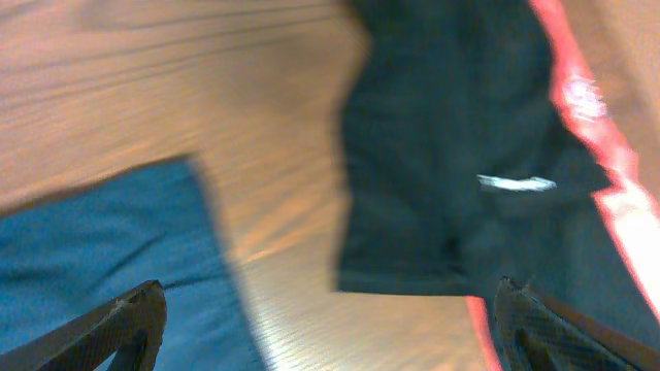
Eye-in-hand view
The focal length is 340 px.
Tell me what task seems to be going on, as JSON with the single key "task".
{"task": "handling or folding cloth items"}
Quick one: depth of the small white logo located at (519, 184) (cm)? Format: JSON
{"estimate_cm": 32.9}
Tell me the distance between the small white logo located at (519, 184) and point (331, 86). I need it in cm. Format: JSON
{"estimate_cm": 21.0}
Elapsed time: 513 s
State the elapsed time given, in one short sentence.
The elapsed time is 513 seconds.
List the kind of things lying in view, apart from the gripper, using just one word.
Fabrics
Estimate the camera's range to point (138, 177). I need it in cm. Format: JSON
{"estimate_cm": 29.2}
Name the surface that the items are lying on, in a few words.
A brown wooden surface
